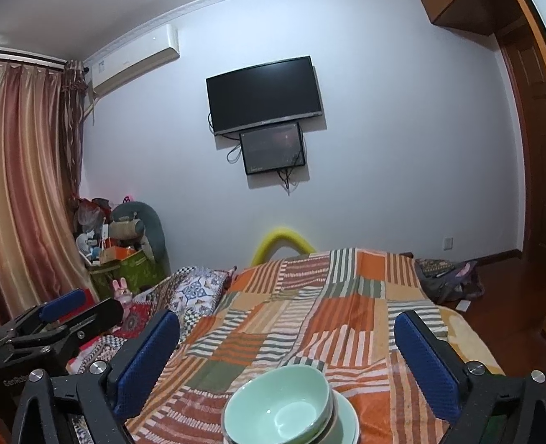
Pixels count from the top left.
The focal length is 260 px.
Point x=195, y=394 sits 41.3 cm from the camera.
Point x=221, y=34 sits 157.2 cm from the camera.
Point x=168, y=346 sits 10.1 cm from the camera.
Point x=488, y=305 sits 117.7 cm from the camera.
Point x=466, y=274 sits 125.9 cm from the camera.
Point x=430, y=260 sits 156.7 cm from the camera.
